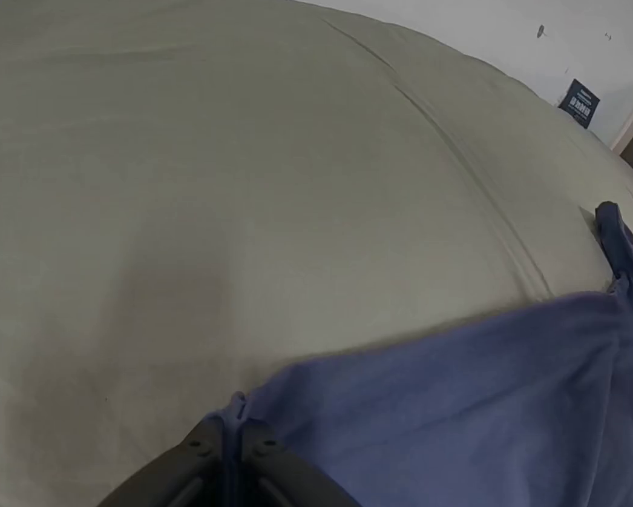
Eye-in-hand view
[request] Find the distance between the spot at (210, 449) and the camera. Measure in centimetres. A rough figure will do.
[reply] 8 centimetres.
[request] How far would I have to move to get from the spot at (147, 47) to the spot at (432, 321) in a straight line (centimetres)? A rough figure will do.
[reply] 34 centimetres.
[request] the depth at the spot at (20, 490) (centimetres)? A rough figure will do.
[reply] 7 centimetres.
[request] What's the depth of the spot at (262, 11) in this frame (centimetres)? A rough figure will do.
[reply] 46 centimetres.
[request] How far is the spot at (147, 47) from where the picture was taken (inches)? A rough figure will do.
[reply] 11 inches.
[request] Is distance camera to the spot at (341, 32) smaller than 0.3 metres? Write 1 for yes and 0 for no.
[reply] 0
